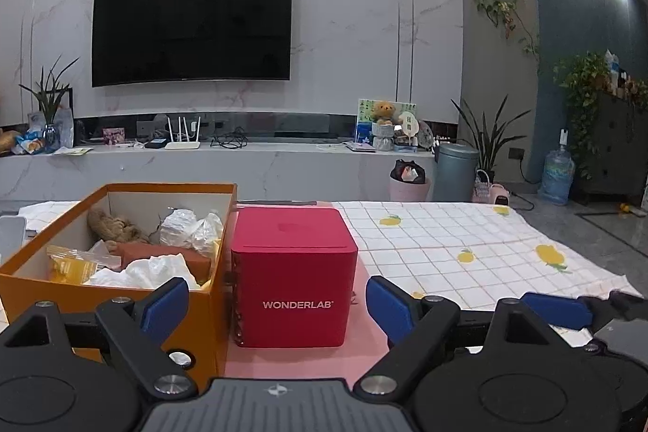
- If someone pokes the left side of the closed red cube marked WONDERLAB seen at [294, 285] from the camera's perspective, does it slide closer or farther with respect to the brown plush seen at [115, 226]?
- farther
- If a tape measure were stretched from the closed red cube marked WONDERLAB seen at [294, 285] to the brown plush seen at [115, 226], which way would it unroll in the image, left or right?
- left
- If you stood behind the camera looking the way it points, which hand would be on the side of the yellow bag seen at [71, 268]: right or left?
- left
